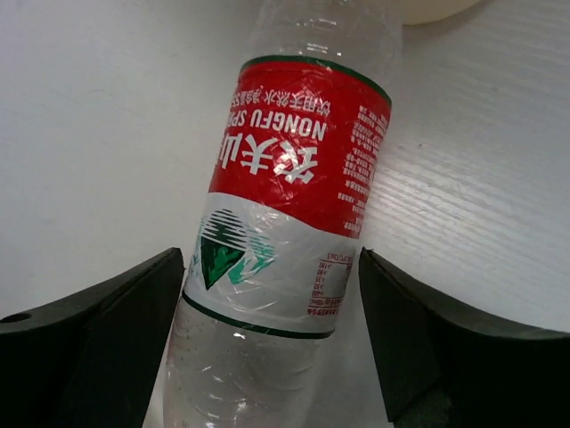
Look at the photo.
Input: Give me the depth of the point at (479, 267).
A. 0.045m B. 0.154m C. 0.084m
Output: B.
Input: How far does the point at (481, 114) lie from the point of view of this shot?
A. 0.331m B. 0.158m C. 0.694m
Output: B.
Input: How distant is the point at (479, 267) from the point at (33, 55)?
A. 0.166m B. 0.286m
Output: B.
